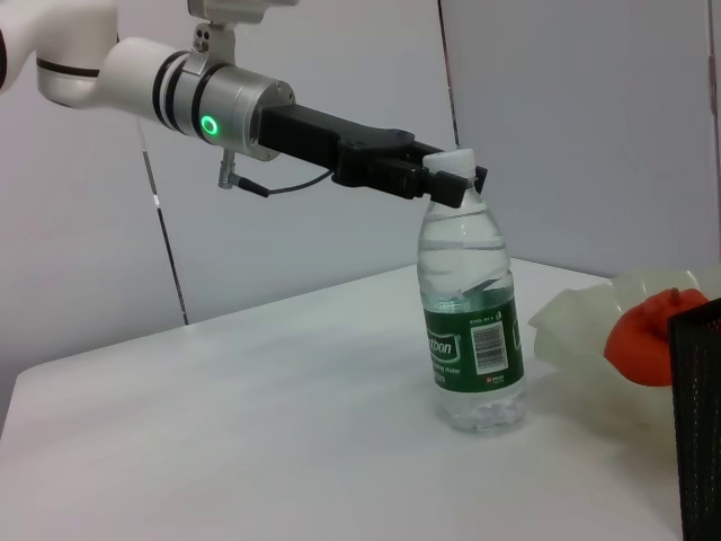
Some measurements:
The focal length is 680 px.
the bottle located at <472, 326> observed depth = 0.419 m.
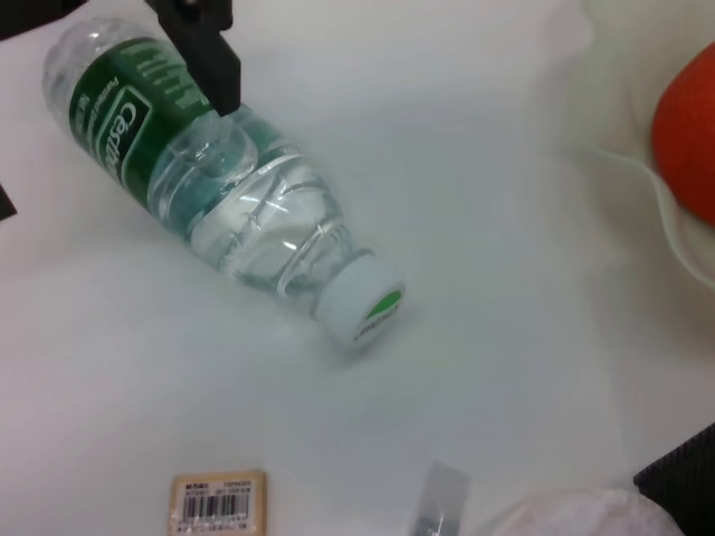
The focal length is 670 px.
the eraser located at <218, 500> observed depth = 0.236 m.
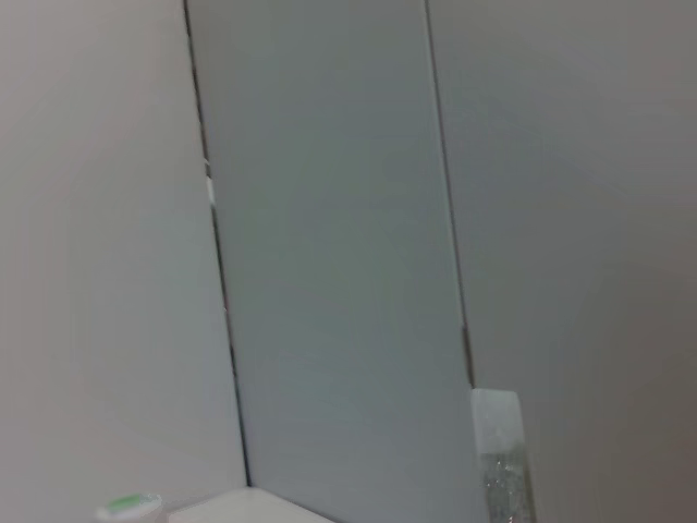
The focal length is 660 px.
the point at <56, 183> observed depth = 0.731 m.
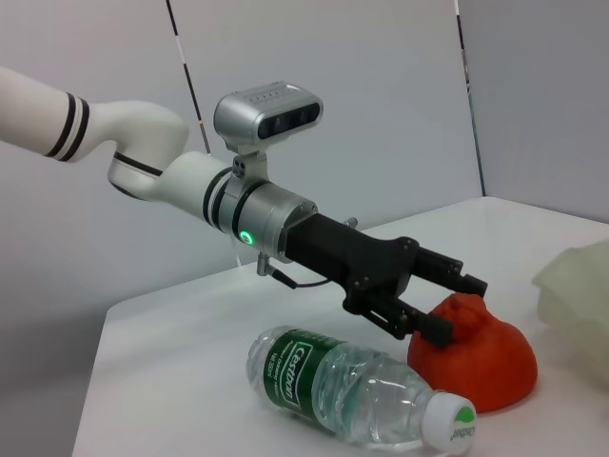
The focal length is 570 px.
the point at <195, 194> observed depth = 0.479 m.
